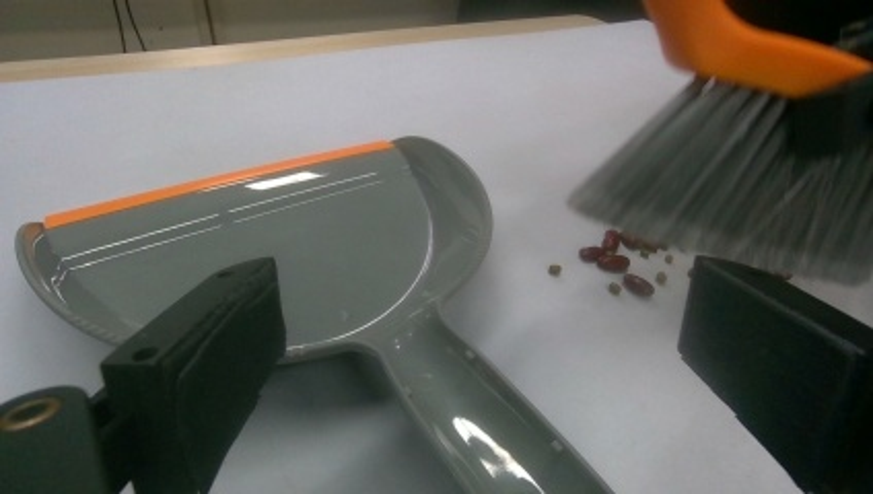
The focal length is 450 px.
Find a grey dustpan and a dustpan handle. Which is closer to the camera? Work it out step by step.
Grey dustpan: pixel (367, 221), depth ≈ 22.3 cm
Dustpan handle: pixel (505, 451), depth ≈ 11.3 cm
Depths: 11.3 < 22.3
Closer: dustpan handle
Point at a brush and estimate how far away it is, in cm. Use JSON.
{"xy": [736, 182], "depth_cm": 15.3}
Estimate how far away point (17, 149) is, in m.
0.234
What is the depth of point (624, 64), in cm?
47.3
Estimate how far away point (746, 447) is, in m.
0.160
